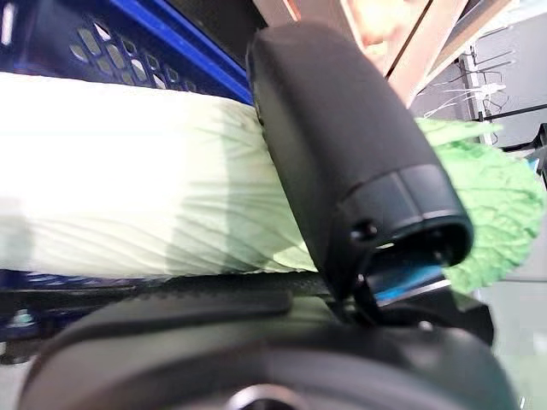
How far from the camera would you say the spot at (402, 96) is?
16.9 in.

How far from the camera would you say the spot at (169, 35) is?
11.1 in.

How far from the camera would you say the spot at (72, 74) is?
12.4 in.

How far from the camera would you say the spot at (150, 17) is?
10.4 in.

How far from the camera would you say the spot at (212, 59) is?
12.9 in.

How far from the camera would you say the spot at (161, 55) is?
11.9 in.

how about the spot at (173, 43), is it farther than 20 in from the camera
No.

